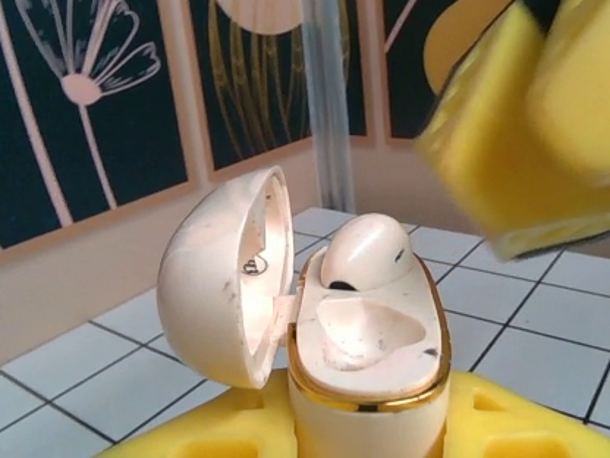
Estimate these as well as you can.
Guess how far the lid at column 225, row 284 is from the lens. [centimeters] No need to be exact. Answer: It's roughly 7 cm from the lens.
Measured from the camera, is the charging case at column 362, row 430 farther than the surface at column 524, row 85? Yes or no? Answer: No
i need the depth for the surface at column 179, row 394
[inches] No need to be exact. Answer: The surface at column 179, row 394 sits about 21 in away.
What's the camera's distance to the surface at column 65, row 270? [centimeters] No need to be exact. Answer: Roughly 63 cm from the viewpoint.
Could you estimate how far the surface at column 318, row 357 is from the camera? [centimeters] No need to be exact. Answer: Roughly 8 cm.
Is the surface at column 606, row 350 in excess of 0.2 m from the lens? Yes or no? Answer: Yes
